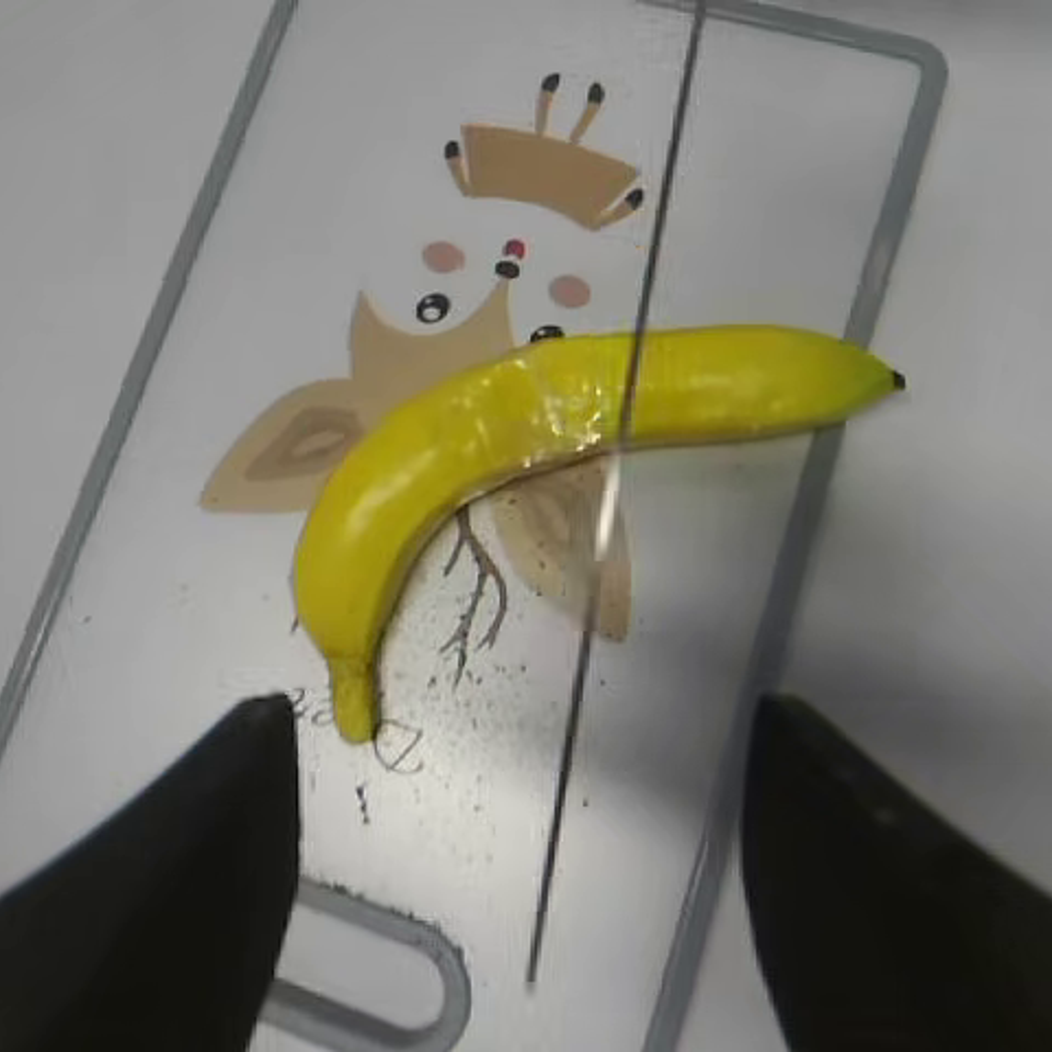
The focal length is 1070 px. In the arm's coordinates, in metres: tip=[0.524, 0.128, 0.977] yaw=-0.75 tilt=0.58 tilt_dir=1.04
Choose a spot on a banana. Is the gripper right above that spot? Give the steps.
Banana: at (535, 410)
Spot straight below the gripper: (607, 746)
Offset right in the picture ≈ -0.017 m
Offset up in the picture ≈ 0.092 m
Picture right, in the arm's axes = (cos(yaw), sin(yaw)) = (cos(-0.75), sin(-0.75)) = (0.732, -0.682)
Picture up, in the arm's axes = (-sin(yaw), cos(yaw)) = (0.682, 0.732)
Move = offset right · picture right + offset up · picture up = -0.017 · (0.732, -0.682) + 0.092 · (0.682, 0.732) = (0.050, 0.079) m
New position = tip + move = (0.524, 0.128) + (0.050, 0.079) = (0.574, 0.207) m
Distance to move = √(0.050² + 0.079²) = 0.093 m
Lined up (within 0.02 m)? 0.093 ≥ 0.02, so no
